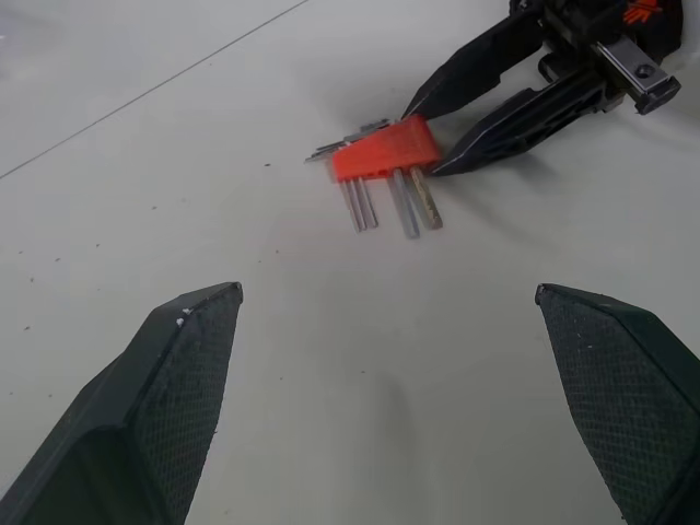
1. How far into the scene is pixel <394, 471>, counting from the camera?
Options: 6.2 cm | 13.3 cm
13.3 cm
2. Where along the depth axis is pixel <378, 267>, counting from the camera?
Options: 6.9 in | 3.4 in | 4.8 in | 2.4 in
6.9 in
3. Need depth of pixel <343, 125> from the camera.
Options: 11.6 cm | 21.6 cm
21.6 cm
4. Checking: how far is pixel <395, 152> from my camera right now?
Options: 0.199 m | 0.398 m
0.199 m
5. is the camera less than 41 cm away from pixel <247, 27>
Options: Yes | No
Yes
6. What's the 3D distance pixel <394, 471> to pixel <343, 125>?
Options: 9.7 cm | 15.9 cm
15.9 cm
